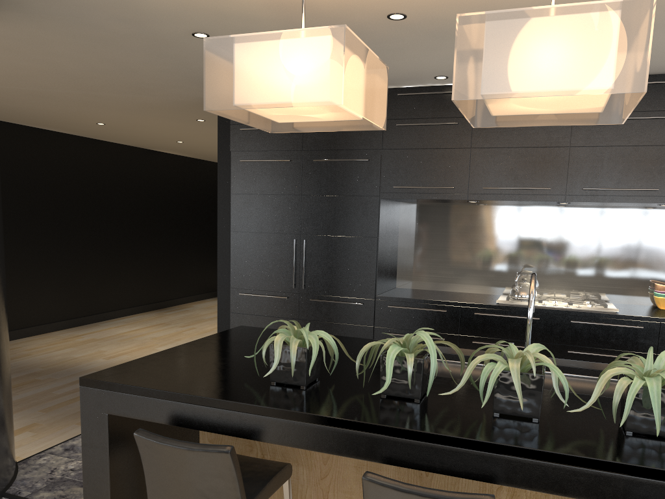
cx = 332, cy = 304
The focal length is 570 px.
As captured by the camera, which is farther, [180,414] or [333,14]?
[333,14]

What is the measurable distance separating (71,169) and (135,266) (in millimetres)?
1939

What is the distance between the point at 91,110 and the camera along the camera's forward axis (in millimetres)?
6101

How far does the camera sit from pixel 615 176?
4.14m

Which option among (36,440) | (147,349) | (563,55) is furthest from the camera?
(147,349)

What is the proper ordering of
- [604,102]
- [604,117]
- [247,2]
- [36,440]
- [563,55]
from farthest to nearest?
[36,440]
[247,2]
[604,117]
[604,102]
[563,55]

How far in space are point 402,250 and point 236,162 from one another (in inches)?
68.6

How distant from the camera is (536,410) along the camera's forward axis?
1.76 metres

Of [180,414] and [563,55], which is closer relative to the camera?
[563,55]

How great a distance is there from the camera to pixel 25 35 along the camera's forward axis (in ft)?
11.7

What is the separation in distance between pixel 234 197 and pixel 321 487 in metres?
3.42

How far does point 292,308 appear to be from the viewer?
5182 mm

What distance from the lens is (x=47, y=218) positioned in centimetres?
775

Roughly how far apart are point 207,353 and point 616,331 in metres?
3.19

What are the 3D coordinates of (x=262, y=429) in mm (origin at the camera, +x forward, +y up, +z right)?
(1836, -399, -224)

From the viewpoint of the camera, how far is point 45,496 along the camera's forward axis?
9.59ft

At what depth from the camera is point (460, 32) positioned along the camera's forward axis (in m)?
1.76

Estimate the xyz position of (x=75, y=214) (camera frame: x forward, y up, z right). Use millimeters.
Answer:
(8215, 1294, -3680)

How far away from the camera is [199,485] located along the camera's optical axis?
1.86m

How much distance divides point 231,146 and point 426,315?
7.62ft

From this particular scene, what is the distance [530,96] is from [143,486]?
6.50 ft

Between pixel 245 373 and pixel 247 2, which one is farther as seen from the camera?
pixel 247 2

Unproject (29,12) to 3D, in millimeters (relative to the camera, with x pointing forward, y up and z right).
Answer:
(3151, 1603, -1665)
